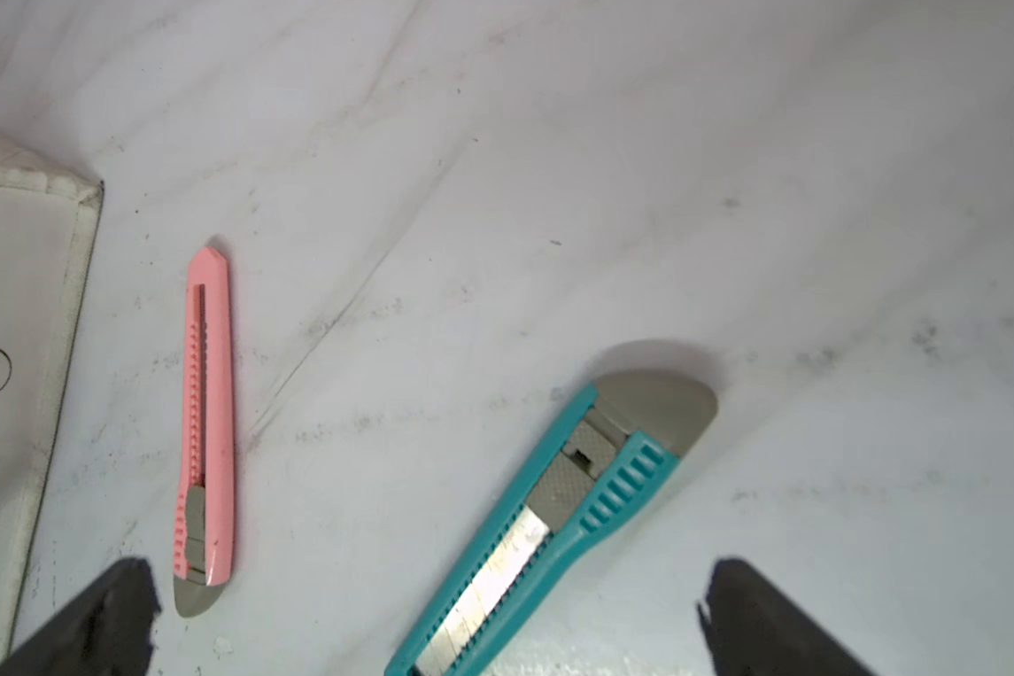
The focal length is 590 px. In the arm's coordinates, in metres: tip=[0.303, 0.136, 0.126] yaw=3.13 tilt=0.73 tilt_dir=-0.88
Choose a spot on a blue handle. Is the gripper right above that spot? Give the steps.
Blue handle: at (644, 464)
Spot straight below the gripper: (595, 459)
Offset right in the image ≈ 0.014 m
Offset up in the image ≈ 0.000 m
Image right, in the arm's axes = (cos(yaw), sin(yaw)) = (cos(3.13), sin(3.13)) = (-1.000, 0.012)
Image up, in the arm's axes = (-sin(yaw), cos(yaw)) = (-0.012, -1.000)
Move = offset right × image right + offset up × image up = 0.014 × (-1.000, 0.012) + 0.000 × (-0.012, -1.000) = (-0.014, 0.000) m
New position = tip + move = (0.303, 0.136) + (-0.014, 0.000) = (0.289, 0.136) m
Distance to move = √((-0.014)² + 0.000²) = 0.014 m
Lined up (within 0.02 m)? 0.014 < 0.02, so yes
